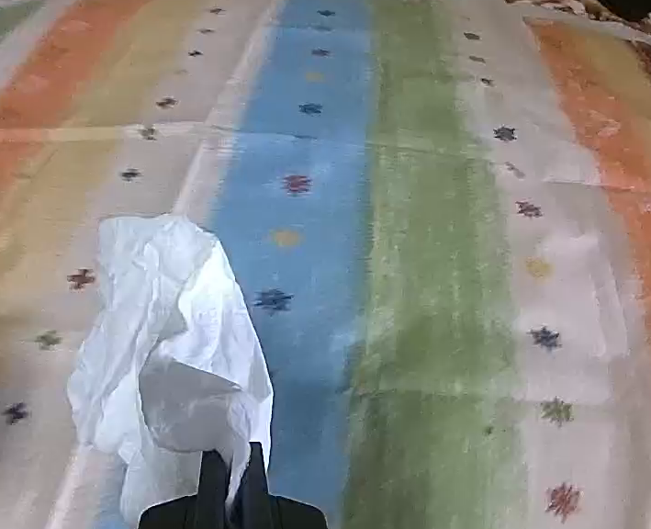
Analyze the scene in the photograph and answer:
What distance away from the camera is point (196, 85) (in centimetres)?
55.5

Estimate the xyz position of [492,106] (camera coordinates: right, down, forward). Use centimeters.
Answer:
(17.5, -16.2, 55.0)

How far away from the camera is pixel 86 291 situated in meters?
0.368

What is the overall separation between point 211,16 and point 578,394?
61.3 centimetres

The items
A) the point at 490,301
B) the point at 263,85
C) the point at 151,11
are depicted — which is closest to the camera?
the point at 490,301

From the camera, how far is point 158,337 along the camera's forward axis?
0.126 meters

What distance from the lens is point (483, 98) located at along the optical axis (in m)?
0.560

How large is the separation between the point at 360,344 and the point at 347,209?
12.3cm

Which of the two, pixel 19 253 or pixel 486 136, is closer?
pixel 19 253

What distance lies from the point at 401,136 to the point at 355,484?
32.0 cm

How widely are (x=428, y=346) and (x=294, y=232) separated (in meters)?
0.130

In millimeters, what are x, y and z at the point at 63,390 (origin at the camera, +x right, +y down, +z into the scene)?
(-158, 76, 311)

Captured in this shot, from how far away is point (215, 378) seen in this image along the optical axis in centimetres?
12.0

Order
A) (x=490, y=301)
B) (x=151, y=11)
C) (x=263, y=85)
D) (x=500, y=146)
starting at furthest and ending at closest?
(x=151, y=11) > (x=263, y=85) > (x=500, y=146) > (x=490, y=301)

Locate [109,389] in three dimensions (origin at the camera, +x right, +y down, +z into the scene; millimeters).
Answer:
(-53, 31, 129)

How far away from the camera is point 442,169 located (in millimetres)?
473

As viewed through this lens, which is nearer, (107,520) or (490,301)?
(107,520)

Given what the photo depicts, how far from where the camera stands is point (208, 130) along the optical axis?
498mm

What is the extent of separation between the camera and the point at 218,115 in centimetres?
51.4

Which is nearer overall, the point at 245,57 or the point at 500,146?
the point at 500,146

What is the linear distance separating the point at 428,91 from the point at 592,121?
0.185 m

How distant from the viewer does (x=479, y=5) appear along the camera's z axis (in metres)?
0.745

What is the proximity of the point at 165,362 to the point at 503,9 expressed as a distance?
79.6 centimetres
